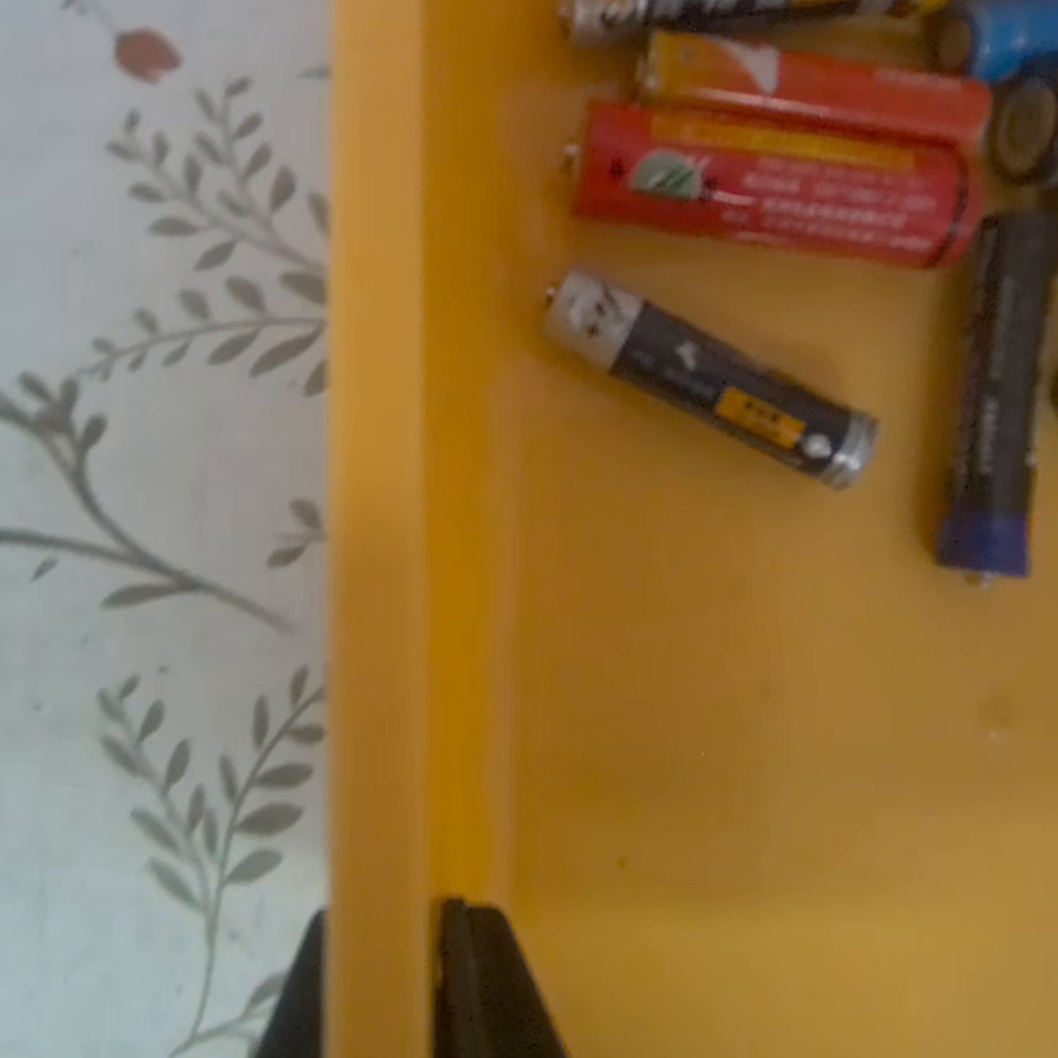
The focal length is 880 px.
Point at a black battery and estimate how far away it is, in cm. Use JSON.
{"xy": [645, 345], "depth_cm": 10.9}
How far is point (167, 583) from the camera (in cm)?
11.9
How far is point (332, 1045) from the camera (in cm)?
6.1
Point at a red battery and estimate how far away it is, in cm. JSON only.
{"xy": [681, 171], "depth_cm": 10.7}
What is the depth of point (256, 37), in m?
0.12
